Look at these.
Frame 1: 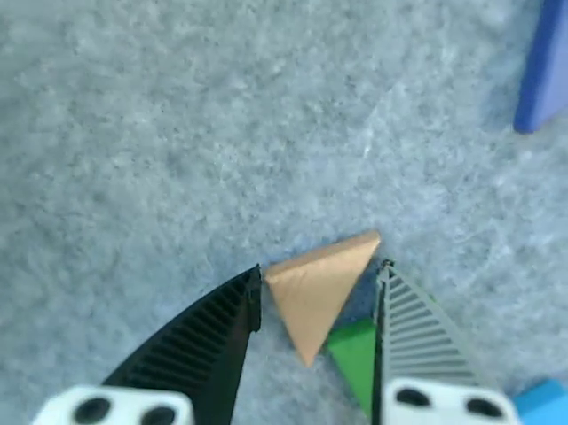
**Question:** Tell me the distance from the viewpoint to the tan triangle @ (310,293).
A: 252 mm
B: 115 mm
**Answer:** B

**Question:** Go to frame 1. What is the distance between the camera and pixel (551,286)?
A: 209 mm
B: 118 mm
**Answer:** B

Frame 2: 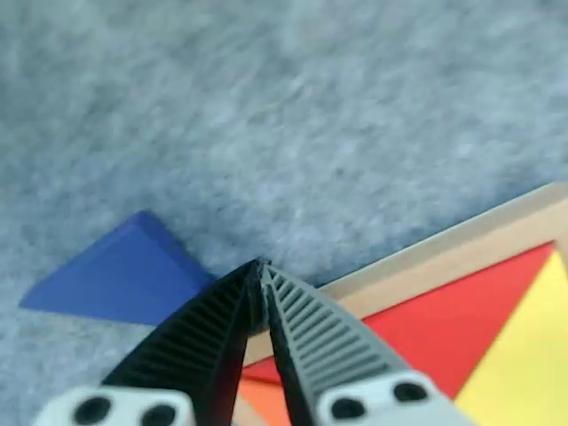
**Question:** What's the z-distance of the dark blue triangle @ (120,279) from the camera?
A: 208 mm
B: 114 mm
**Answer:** B

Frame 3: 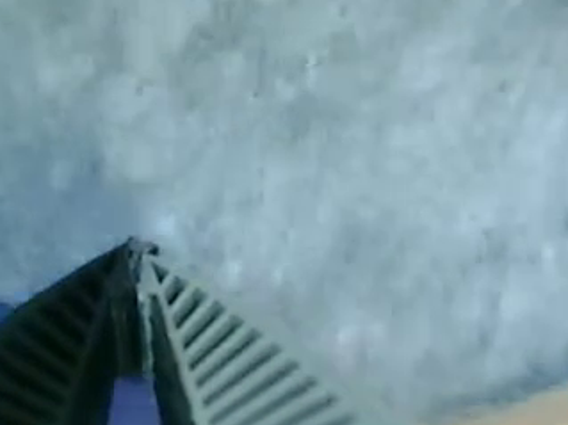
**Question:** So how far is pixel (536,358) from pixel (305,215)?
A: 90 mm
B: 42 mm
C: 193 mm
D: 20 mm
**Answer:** B

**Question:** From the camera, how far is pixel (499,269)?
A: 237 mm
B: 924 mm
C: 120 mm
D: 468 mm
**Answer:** C

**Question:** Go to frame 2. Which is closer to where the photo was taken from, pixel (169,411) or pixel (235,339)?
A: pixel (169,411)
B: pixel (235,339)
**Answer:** A

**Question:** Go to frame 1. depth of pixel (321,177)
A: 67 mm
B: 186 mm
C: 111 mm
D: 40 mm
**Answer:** C

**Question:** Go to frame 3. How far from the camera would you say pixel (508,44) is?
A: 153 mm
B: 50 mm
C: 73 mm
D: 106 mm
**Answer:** D

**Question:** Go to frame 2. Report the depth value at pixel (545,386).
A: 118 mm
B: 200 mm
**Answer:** A

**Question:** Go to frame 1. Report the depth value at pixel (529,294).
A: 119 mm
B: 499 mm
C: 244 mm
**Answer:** A

